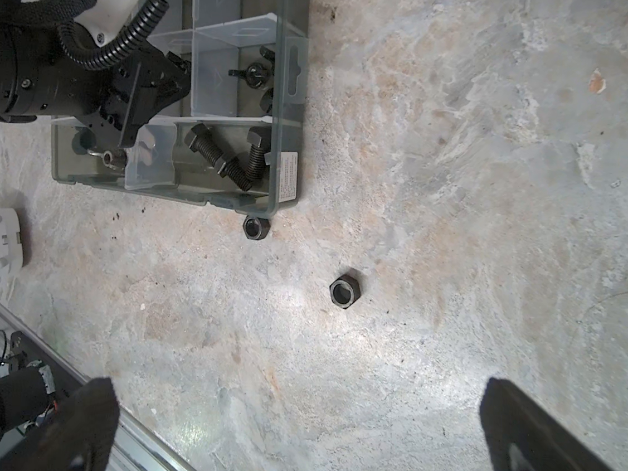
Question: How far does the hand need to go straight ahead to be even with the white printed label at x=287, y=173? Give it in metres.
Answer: about 0.199 metres

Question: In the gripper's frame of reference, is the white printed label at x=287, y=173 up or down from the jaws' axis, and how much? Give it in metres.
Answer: 0.034 metres down

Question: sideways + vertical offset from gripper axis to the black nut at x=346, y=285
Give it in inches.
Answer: 1.6 inches to the right, 4.3 inches down

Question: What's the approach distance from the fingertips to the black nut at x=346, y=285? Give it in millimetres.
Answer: about 166 millimetres

